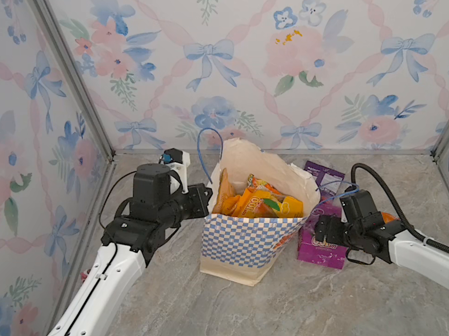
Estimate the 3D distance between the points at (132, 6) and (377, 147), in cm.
91.8
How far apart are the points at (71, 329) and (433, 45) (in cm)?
107.4
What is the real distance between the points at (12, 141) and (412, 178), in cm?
114.8
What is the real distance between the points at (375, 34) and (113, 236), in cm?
84.6
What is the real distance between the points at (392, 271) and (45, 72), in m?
1.079
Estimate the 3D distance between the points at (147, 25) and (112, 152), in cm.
50.2
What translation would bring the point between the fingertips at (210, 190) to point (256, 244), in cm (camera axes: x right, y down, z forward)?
10.6, 12.4, 0.2
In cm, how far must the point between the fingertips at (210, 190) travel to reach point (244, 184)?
24.2
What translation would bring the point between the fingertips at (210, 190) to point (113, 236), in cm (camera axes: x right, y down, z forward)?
-12.1, 6.9, -25.3
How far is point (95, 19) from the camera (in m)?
0.904
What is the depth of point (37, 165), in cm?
86.3
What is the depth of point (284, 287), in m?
0.919
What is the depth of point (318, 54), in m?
0.987
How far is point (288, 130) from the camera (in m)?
1.200
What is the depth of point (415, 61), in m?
1.005
